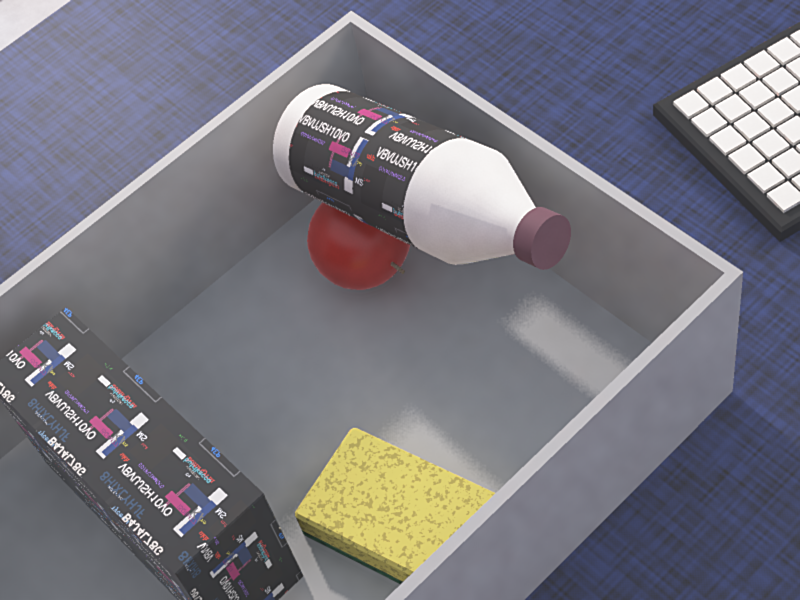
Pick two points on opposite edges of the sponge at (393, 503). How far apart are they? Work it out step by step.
Real size ~ 6.7 cm
Edges: (363, 565), (417, 457)
Size in pixels = sqrt((417 - 363)**2 + (565 - 457)**2) = 121 px
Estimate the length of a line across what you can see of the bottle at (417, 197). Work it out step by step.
Real size ~ 6.5 cm
Edges: (400, 239), (446, 130)
Size in pixels = sqrt((446 - 400)**2 + (239 - 130)**2) = 118 px
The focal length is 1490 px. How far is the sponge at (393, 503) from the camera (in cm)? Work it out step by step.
Distance = focal length * real size / size in pixels = 1490 * 6.7 / 121 = 82.5 cm
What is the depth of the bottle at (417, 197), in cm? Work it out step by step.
Distance = focal length * real size / size in pixels = 1490 * 6.5 / 118 = 82.1 cm
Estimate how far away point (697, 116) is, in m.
0.958
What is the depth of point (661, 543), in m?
0.814
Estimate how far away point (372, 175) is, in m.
0.812
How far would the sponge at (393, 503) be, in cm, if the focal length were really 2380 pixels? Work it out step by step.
Distance = focal length * real size / size in pixels = 2380 * 6.7 / 121 = 131.8 cm
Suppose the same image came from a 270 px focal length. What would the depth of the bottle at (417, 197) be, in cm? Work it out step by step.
Distance = focal length * real size / size in pixels = 270 * 6.5 / 118 = 14.9 cm
